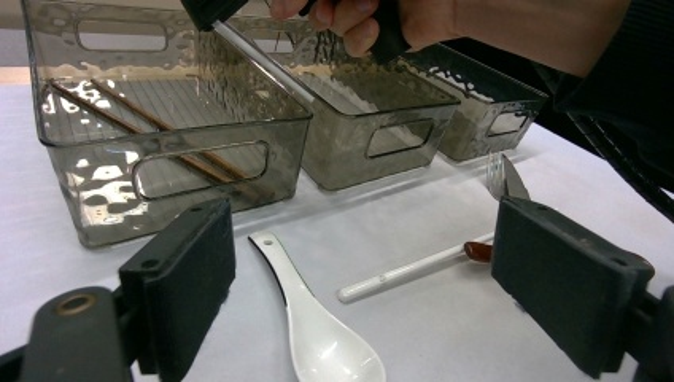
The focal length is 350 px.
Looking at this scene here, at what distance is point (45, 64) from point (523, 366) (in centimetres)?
48.7

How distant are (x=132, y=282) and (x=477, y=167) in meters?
0.40

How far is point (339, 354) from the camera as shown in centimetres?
18.3

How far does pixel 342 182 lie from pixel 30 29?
0.33 meters

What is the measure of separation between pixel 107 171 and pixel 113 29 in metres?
0.26

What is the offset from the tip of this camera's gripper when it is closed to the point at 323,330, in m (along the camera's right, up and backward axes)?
(-0.017, -0.070, -0.078)

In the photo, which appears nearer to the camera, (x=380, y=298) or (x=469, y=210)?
(x=380, y=298)

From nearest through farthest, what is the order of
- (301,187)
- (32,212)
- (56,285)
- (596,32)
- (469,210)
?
(596,32)
(56,285)
(32,212)
(301,187)
(469,210)

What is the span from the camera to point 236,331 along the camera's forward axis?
7.46 inches

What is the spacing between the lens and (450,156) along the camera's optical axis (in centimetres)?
40.2

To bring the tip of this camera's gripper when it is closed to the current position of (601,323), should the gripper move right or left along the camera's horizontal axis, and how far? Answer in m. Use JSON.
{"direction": "right", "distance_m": 0.042}

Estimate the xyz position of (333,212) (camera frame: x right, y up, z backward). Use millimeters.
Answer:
(-3, -18, -287)

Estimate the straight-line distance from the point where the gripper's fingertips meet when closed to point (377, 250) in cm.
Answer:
15.6

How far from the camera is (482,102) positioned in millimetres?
357

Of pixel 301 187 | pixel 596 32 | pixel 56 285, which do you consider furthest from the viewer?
pixel 301 187

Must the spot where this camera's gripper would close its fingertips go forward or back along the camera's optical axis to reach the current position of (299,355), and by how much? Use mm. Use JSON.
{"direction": "forward", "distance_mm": 63}

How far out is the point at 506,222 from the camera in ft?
0.31

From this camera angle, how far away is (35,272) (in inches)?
7.47

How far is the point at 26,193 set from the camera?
0.23 meters

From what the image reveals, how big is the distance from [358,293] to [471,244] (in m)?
0.10

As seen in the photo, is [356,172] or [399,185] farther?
[399,185]

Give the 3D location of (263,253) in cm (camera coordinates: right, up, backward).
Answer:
(-4.8, -4.1, -22.5)

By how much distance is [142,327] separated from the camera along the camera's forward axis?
6.1 centimetres

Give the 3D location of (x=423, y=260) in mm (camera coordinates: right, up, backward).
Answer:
(66, -53, -264)

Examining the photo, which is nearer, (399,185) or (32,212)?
(32,212)

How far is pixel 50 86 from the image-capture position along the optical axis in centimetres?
33.9

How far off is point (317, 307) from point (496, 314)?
13.0cm
